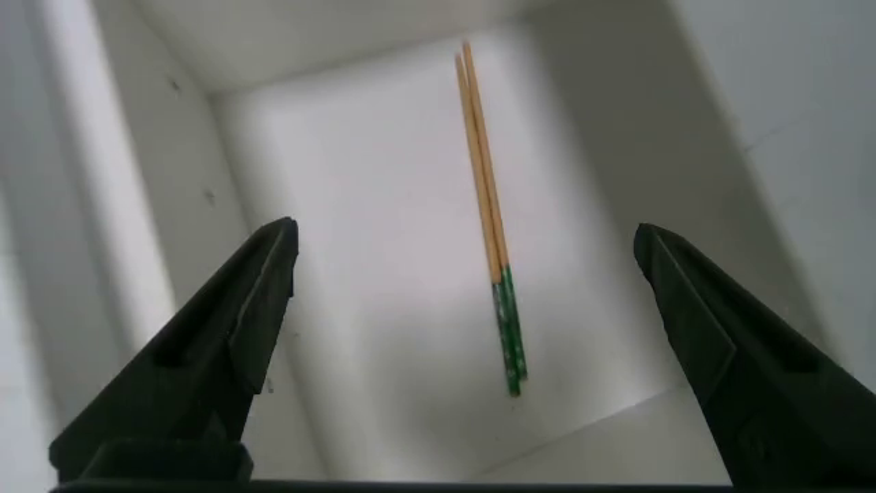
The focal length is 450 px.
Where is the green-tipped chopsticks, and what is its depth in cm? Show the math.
Pixel: (487, 233)
Opposite edges: (463, 44), (519, 393)
Apparent size = √((519 − 463)² + (393 − 44)²) = 353 px
Physical size ≈ 24.7 cm
Distance from the camera = focal length × physical size / apparent size = 450 × 24.7 / 353 = 31.5 cm
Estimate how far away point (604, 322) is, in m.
0.304
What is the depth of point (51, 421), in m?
0.109
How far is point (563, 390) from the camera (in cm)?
29.2
